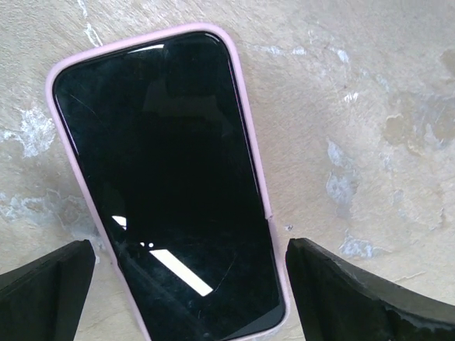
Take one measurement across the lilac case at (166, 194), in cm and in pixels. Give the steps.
Physical size ≈ 7.5 cm
Opposite edges: (91, 214), (262, 169)
Size in pixels = √((262 − 91)² + (214 − 169)²) = 177 px
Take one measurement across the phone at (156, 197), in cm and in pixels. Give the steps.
Physical size ≈ 7.5 cm
Opposite edges: (92, 215), (262, 168)
Size in pixels = √((262 − 92)² + (215 − 168)²) = 176 px
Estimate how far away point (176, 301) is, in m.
0.161
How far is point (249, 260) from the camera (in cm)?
15.7
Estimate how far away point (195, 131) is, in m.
0.134
